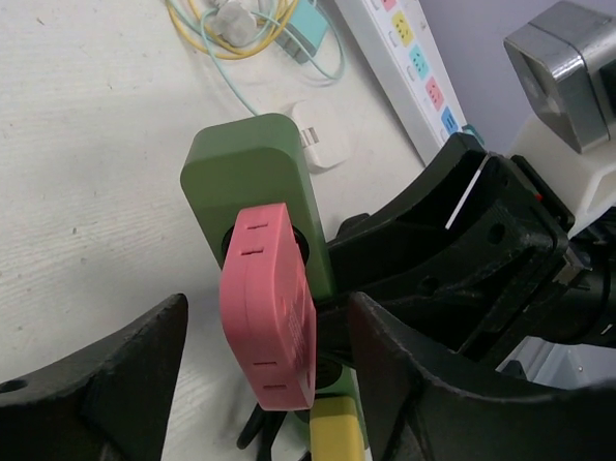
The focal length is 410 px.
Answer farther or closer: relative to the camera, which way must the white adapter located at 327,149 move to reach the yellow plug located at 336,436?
closer
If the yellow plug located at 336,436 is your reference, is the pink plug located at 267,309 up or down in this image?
up
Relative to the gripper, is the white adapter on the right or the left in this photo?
right
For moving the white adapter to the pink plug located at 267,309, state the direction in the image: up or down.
down
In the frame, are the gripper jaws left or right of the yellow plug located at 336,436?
left
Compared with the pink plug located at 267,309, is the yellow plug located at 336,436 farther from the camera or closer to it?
farther
